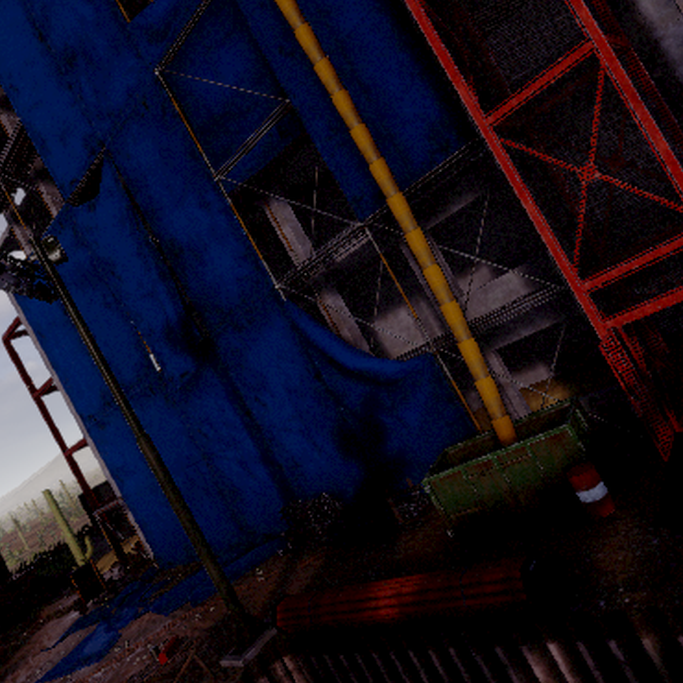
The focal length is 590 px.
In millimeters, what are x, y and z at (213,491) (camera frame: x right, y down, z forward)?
(-5316, 6182, 24473)

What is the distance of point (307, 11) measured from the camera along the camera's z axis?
15072mm

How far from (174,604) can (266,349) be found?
1020cm

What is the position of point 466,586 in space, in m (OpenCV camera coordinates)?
(2.17, 4.27, 10.48)

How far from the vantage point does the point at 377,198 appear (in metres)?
15.7

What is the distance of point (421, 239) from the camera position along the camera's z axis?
14539 millimetres

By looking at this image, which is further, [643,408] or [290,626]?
[290,626]

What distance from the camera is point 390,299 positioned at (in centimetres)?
2356

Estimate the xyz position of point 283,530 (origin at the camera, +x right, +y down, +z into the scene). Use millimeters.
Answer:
(-2228, 7150, 22561)

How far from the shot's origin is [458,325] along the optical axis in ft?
46.9

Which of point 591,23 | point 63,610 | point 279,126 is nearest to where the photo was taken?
point 591,23

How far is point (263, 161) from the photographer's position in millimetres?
18180

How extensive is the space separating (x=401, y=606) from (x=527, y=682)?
2.46m

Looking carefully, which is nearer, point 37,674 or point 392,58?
point 392,58

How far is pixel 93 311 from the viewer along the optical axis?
83.5 ft

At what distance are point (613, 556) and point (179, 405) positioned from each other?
17.8 meters

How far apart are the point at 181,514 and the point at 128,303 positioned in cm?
1135

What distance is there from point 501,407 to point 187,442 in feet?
48.4

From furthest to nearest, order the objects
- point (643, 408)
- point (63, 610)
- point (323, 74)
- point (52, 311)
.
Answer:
point (63, 610)
point (52, 311)
point (323, 74)
point (643, 408)

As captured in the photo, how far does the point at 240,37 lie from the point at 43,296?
30.4 feet

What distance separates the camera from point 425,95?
45.9 feet

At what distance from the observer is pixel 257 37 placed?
16185 millimetres

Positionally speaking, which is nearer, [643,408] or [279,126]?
[643,408]
